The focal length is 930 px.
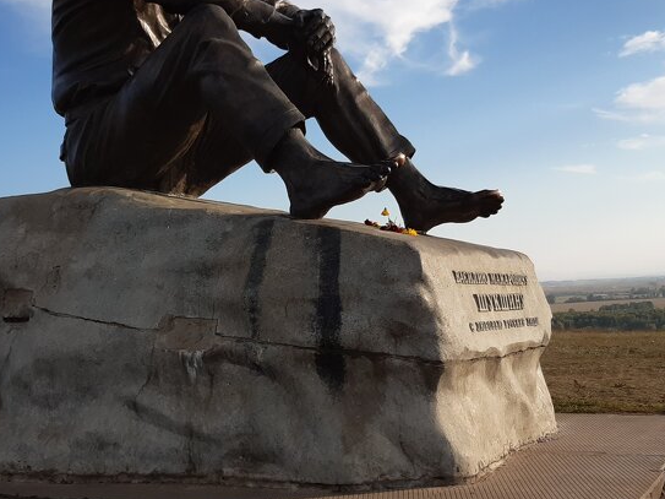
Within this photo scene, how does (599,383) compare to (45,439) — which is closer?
(45,439)

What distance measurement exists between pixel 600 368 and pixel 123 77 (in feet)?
34.4

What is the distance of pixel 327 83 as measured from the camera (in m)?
5.77

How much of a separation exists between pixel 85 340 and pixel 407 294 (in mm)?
1799

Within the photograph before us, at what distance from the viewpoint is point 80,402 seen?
503 cm

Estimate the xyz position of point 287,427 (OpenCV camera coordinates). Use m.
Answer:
(-0.23, 0.87, 4.70)

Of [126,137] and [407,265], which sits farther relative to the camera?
[126,137]

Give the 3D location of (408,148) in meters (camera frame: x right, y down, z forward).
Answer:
(0.50, -0.67, 6.11)

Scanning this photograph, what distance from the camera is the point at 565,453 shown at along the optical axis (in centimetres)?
575

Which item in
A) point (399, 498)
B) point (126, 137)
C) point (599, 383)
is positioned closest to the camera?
point (399, 498)

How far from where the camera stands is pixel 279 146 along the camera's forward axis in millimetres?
4973

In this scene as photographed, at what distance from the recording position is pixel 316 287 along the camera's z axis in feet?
15.4

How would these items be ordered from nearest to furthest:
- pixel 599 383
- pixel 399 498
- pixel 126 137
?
1. pixel 399 498
2. pixel 126 137
3. pixel 599 383

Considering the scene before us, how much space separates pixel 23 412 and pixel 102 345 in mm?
612

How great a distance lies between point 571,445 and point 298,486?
7.17 ft

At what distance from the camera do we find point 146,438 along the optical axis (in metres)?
4.87

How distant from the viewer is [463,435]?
4.79m

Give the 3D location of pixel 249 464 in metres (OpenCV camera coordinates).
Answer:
(-0.42, 1.06, 4.71)

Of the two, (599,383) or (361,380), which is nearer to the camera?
(361,380)

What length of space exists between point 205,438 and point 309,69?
2.32 m

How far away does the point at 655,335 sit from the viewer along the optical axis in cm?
2613

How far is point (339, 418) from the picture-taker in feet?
15.3

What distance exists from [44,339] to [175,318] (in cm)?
84
